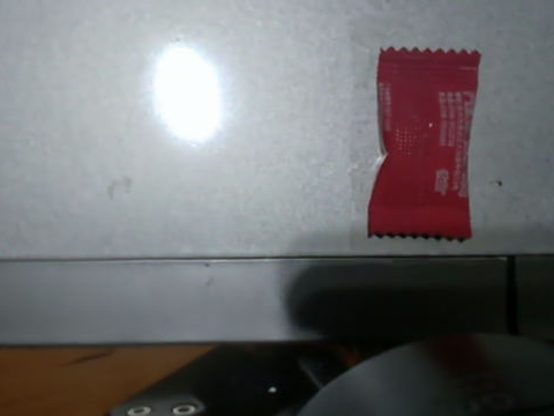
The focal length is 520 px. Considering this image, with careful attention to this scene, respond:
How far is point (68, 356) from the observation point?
0.403 m

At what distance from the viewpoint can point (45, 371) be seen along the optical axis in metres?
0.403

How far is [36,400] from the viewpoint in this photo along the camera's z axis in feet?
1.319

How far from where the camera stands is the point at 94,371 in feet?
1.324
